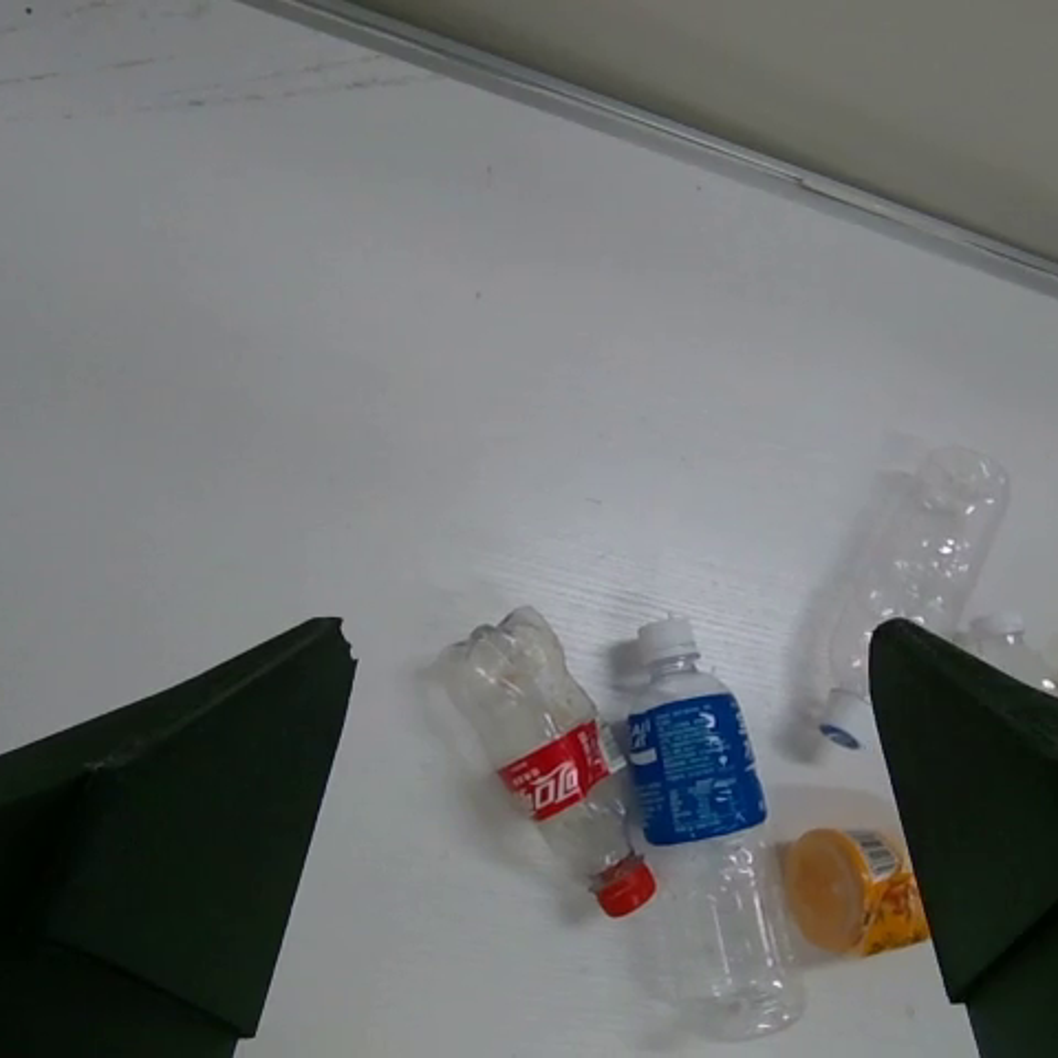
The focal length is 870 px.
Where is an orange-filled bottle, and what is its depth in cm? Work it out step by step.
Position in the image: (851, 887)
Edges: (838, 830), (869, 954)
Apparent size = √((869 − 838)² + (954 − 830)²) = 128 px
True size ≈ 6.6 cm
Depth = focal length × true size / apparent size = 870 × 6.6 / 128 = 44.9 cm
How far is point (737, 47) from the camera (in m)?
0.588
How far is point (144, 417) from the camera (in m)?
0.452
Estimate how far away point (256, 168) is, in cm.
51.3
